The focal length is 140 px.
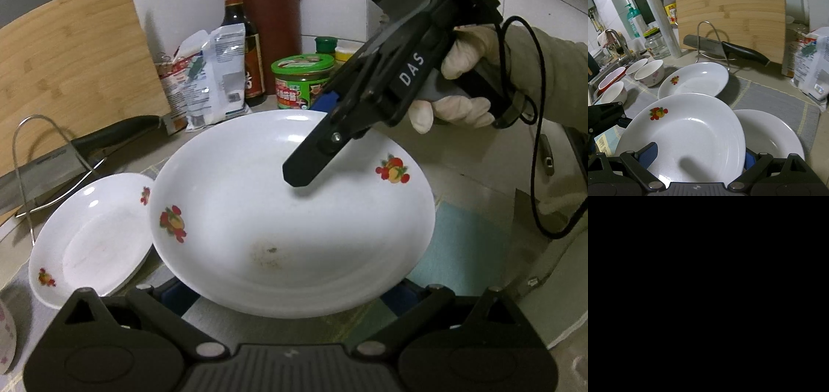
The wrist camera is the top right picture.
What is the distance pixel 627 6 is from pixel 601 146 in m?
0.962

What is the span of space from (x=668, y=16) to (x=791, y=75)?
21.46 inches

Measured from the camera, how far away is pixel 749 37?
0.303 meters

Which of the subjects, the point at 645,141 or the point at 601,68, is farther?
the point at 601,68

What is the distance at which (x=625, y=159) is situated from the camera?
0.238ft

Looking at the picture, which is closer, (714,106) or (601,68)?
(714,106)

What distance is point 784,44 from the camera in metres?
0.254

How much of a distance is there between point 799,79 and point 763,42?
0.378 feet

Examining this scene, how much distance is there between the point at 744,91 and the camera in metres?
0.310

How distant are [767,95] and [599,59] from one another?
173.8 cm

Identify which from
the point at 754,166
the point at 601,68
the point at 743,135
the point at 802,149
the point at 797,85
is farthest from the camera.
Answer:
the point at 601,68

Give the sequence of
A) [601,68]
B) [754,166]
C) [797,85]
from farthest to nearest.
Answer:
[601,68] > [797,85] > [754,166]

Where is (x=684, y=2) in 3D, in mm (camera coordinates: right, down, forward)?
(-68, -320, 376)

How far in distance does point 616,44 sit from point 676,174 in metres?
1.374

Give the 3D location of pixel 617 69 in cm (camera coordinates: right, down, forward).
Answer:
(-59.8, -20.7, 76.4)

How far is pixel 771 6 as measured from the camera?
0.758 feet

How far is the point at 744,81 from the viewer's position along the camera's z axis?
33.6 cm

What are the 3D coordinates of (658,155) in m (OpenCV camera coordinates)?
(-0.065, 0.074, 0.160)

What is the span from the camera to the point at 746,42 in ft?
1.028

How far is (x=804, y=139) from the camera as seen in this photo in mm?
188

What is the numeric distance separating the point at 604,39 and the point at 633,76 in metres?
0.526

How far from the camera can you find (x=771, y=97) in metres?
0.278

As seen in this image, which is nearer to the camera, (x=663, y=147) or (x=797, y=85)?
(x=663, y=147)
